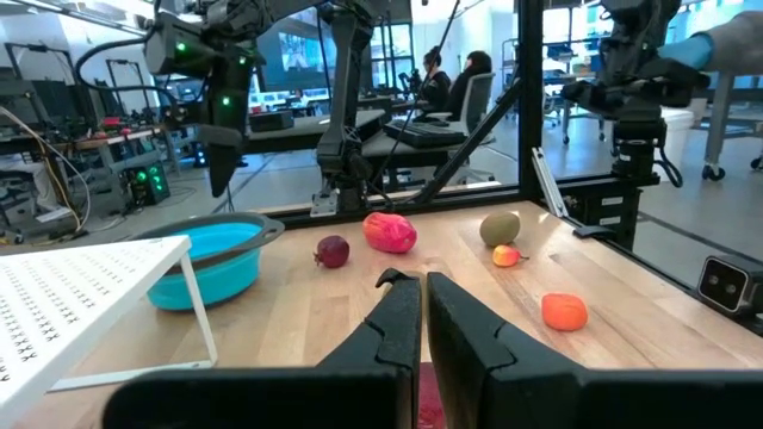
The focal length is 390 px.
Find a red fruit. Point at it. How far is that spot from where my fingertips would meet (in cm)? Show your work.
Where the fingertips would meet: pixel (420, 286), depth ≈ 11.0 cm
Red fruit: pixel (332, 254), depth ≈ 56.1 cm
Forward = object depth - fingertip depth = 56.1 - 11.0 = 45.1 cm
Right of the fingertips ≈ -8.6 cm
Down from the fingertips ≈ 3.3 cm
Distance = sqrt(forward^2 + right^2 + down^2) = sqrt(45.1^2 + (-8.6)^2 + 3.3^2) = 46.0 cm
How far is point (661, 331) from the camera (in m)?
0.366
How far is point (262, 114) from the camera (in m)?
1.201
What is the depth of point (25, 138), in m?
3.657
